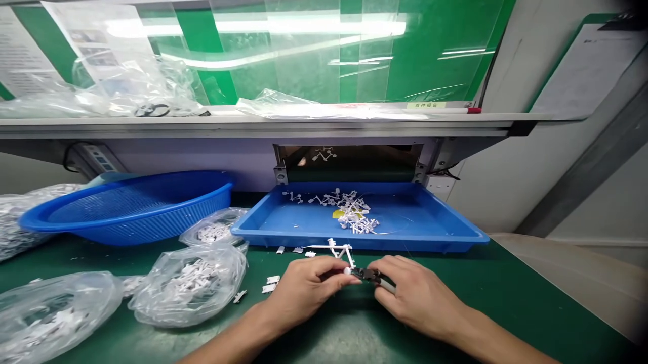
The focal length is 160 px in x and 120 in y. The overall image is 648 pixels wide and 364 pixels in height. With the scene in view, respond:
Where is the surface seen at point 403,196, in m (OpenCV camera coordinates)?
(0.287, 0.077, 0.629)

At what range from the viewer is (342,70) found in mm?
432

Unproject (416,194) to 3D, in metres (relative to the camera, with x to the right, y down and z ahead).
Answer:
(0.340, 0.067, 0.637)

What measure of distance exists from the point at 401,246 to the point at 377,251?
0.067 m

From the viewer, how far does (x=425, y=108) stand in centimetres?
45.8

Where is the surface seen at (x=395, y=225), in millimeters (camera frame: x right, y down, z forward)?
(194, 170, 477)

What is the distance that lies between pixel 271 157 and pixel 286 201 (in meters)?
0.241

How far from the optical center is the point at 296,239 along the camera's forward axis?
0.407 metres

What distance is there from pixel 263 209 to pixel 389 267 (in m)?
0.395

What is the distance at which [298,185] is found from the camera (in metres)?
0.746

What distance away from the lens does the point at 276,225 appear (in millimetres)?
477

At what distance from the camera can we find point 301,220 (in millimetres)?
506

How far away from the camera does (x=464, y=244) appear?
0.350 m

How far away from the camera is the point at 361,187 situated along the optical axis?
707 millimetres

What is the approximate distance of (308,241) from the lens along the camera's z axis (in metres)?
0.410
